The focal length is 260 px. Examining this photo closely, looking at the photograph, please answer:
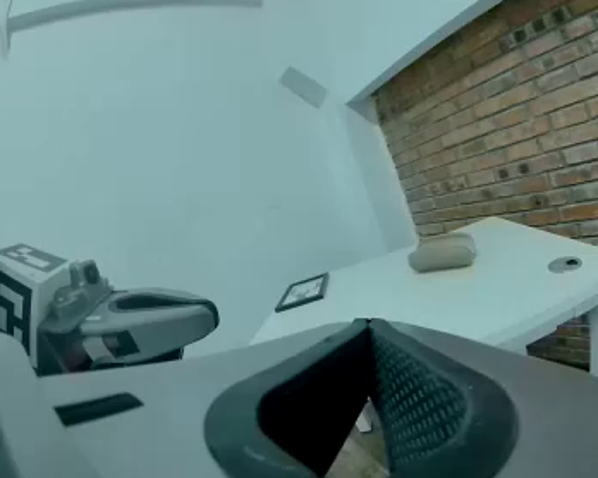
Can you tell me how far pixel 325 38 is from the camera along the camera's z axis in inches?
39.88

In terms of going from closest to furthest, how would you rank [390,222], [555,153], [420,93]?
1. [555,153]
2. [420,93]
3. [390,222]

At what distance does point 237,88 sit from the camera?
1028mm

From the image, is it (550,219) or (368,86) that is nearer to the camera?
(550,219)

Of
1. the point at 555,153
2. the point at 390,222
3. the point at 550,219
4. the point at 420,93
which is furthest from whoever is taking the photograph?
the point at 390,222

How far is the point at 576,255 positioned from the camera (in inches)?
12.90

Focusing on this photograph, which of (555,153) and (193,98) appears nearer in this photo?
(555,153)

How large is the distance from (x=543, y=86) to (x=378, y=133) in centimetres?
75.0

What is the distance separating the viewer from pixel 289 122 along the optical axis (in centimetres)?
111.8

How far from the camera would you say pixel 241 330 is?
1058mm

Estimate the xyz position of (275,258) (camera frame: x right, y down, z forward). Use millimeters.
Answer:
(-96, 82, 1105)

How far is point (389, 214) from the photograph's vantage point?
1.140 m

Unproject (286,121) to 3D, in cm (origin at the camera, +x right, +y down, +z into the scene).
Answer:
(-7.5, -52.6, 111.2)

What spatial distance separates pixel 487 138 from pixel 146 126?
50.41 inches

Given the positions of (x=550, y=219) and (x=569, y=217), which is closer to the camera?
(x=569, y=217)

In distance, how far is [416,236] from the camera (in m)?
1.185

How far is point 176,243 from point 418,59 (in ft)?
3.893

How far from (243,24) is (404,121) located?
928 mm

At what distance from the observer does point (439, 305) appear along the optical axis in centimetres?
46.2

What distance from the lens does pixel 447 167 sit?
884mm

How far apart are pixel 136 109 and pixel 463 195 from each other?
52.94 inches

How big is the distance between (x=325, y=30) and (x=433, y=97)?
640mm

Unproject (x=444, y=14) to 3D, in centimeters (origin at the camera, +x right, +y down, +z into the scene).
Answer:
(40.9, -67.6, 51.6)
